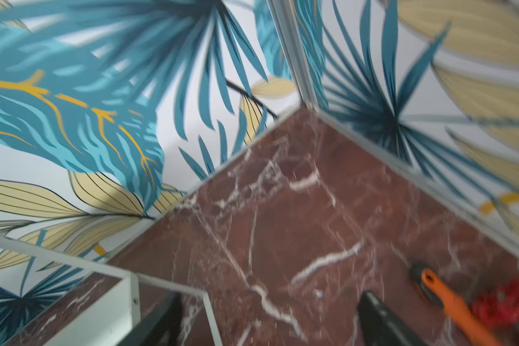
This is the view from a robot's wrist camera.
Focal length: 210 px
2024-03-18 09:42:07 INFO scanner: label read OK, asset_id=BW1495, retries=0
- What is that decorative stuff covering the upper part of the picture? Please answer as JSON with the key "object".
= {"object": "leaf-patterned wallpaper"}
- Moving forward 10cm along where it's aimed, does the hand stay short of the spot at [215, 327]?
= yes
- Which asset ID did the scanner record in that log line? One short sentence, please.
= The scanner recorded asset ID BW1495.
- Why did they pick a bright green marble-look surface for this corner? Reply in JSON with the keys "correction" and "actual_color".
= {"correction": "The marble-look surface isn't green, and the photo doesn't show why it was chosen.", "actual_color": "reddish brown with pale veins"}
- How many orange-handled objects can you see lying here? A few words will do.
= Just one
